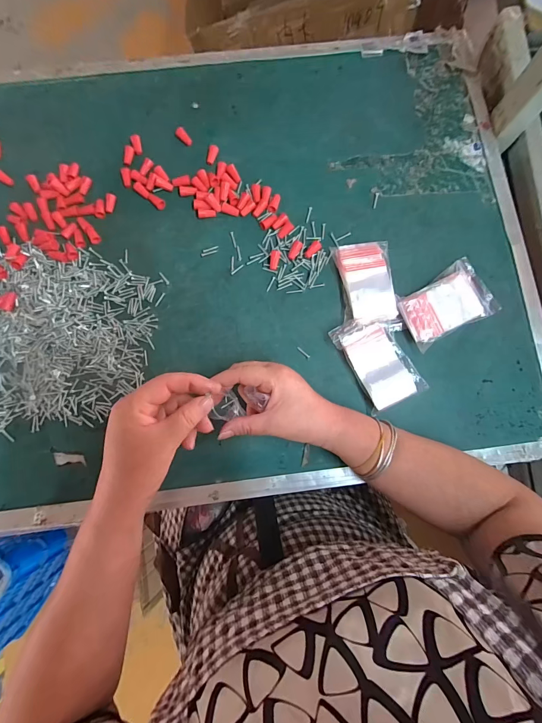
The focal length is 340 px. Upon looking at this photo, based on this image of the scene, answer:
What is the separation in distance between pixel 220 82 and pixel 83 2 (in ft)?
5.934

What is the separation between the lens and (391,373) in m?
0.391

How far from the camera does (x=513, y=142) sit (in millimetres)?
466

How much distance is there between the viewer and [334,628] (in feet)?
0.722

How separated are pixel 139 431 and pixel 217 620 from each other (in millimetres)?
164

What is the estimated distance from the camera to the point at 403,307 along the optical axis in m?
0.397

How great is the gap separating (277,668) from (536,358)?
0.423 metres

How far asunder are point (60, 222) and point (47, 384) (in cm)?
20.8

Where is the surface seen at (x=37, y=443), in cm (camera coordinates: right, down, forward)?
(-27.2, 9.6, 39.1)

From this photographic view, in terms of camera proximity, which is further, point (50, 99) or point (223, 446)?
point (50, 99)

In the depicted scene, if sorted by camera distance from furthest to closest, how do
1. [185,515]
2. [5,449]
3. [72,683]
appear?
1. [185,515]
2. [5,449]
3. [72,683]

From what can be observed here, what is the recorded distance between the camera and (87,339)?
0.404 metres

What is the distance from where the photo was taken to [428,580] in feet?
0.762

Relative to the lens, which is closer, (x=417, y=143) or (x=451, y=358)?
(x=451, y=358)

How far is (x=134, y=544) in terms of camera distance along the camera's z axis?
282 millimetres

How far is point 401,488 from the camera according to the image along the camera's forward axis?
0.332 meters

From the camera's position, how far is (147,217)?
433 mm

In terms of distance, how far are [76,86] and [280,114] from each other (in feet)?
0.942

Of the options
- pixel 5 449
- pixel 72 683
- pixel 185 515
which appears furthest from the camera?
pixel 185 515

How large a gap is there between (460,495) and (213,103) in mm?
569

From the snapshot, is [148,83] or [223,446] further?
[148,83]

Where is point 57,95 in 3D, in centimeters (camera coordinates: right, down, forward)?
(-29.6, -36.9, 46.7)

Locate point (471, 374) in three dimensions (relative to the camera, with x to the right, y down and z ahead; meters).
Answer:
(0.240, 0.015, 0.403)
